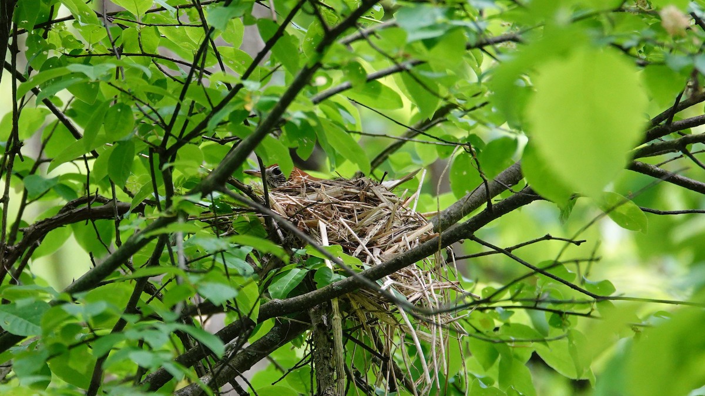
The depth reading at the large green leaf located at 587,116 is 44.0 cm.
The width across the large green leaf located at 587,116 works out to 5.7 cm.
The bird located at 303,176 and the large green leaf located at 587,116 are 67.5 cm apart.
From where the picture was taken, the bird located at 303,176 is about 109.2 cm away.
